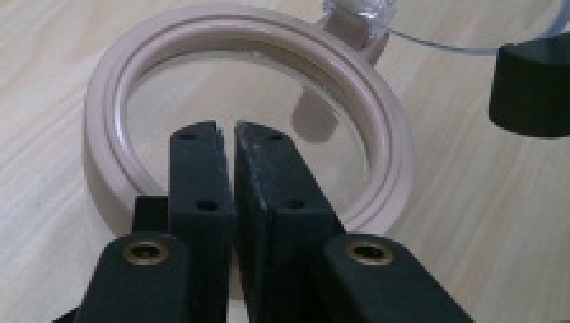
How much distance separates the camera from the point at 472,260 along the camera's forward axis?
25.0cm

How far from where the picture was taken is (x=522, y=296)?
9.72 inches

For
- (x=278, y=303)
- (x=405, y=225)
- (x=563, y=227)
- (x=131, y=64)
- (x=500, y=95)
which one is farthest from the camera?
(x=563, y=227)

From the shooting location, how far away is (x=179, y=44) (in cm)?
14.8

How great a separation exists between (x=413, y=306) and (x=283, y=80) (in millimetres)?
105

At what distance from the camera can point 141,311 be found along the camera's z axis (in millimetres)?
61

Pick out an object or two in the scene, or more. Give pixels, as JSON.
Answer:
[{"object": "beige collar ring", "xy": [108, 125]}]

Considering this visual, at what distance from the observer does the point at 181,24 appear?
0.15 m

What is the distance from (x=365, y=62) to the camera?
0.530ft

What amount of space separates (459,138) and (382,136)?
0.16 metres

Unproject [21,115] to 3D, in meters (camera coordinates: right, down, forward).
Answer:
(-0.113, -0.020, 0.223)

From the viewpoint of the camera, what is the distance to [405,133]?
0.15 metres

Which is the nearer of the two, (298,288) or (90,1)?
(298,288)

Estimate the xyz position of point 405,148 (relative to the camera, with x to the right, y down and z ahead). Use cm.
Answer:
(2.9, -0.3, 14.5)

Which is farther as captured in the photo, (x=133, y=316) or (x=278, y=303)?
(x=278, y=303)

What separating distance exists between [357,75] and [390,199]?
0.04 m

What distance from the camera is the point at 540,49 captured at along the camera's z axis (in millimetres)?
110
